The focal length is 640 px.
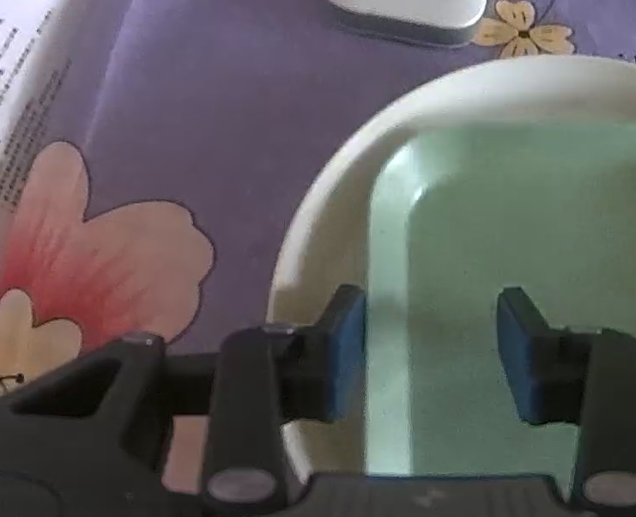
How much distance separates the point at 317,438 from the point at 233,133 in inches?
4.48

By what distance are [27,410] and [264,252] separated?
0.126 metres

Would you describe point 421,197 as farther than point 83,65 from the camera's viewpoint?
No

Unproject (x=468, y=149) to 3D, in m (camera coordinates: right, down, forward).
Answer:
(0.045, -0.032, 0.185)

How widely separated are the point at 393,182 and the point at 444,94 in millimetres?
37

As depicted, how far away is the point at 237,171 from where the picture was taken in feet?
0.712

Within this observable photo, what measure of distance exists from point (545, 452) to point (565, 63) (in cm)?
12.7

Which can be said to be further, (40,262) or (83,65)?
(83,65)

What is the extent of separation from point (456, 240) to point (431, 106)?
44 millimetres

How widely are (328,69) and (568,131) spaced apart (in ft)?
0.304

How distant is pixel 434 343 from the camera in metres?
0.169

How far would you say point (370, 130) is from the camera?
0.620 ft

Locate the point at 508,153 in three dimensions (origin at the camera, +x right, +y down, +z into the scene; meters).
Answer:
(0.057, -0.031, 0.184)

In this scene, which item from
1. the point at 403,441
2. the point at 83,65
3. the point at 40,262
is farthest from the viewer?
the point at 83,65

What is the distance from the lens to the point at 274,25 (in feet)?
0.776

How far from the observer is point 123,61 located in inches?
9.33

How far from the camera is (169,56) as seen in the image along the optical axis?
236mm

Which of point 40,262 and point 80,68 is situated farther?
point 80,68

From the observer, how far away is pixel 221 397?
8.8 centimetres

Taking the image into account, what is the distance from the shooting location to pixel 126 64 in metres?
0.236

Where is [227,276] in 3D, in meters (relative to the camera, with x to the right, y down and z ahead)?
(-0.029, 0.006, 0.204)

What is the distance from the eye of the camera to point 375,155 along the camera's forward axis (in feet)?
0.613

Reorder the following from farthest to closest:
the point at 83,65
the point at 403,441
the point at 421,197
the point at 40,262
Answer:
the point at 83,65 > the point at 40,262 > the point at 421,197 > the point at 403,441
